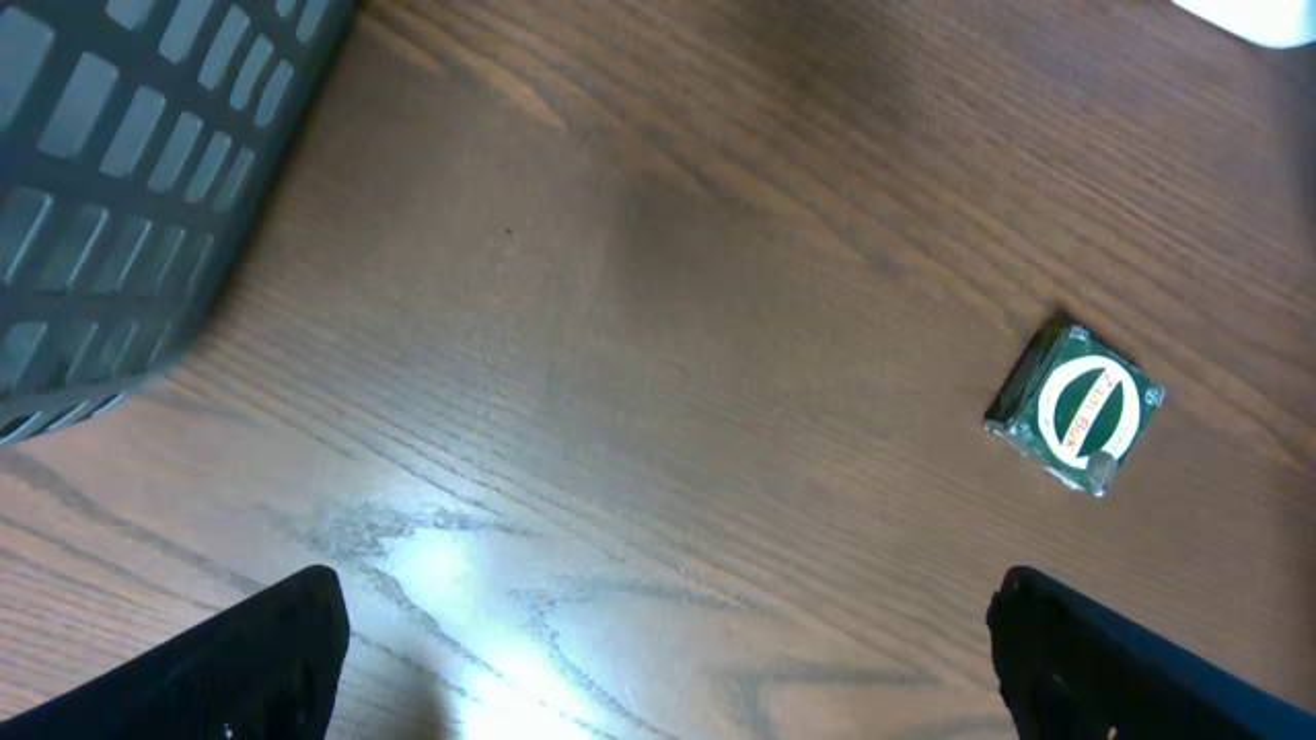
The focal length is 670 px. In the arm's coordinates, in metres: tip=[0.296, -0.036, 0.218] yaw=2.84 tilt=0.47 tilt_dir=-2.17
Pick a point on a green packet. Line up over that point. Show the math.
Green packet: pixel (1076, 403)
Where the gripper would land: (589, 436)
Error right in the picture ~ 0.236 m
Error up in the picture ~ 0.018 m
Picture right, in the arm's axes = (cos(yaw), sin(yaw)) = (cos(2.84), sin(2.84)) = (-0.955, 0.297)
Picture up, in the arm's axes = (-sin(yaw), cos(yaw)) = (-0.297, -0.955)
Move = error right * picture right + error up * picture up = 0.236 * (-0.955, 0.297) + 0.018 * (-0.297, -0.955) = (-0.231, 0.053) m
Target = tip + move = (0.296, -0.036) + (-0.231, 0.053) = (0.065, 0.017) m
Length of the move = sqrt((-0.231)**2 + 0.053**2) = 0.237 m
Lined up before the move (within 0.02 m)? 0.237 >= 0.02, so no
